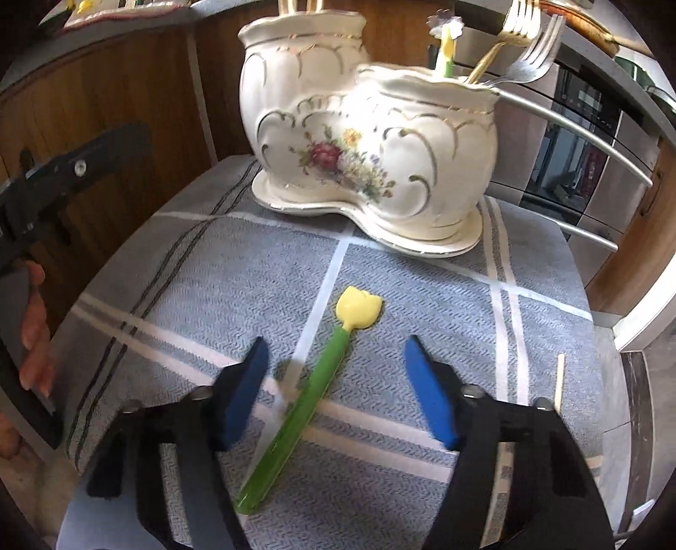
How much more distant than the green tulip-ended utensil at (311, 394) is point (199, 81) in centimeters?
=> 25 centimeters.
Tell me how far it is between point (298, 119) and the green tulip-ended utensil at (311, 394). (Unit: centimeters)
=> 14 centimeters.
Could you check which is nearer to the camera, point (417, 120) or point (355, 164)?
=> Point (417, 120).
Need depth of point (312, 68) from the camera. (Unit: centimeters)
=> 11 centimeters.
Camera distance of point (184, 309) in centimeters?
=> 15 centimeters.
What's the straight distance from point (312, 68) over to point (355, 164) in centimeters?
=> 6 centimeters.
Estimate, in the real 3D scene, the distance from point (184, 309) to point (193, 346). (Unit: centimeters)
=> 3 centimeters.
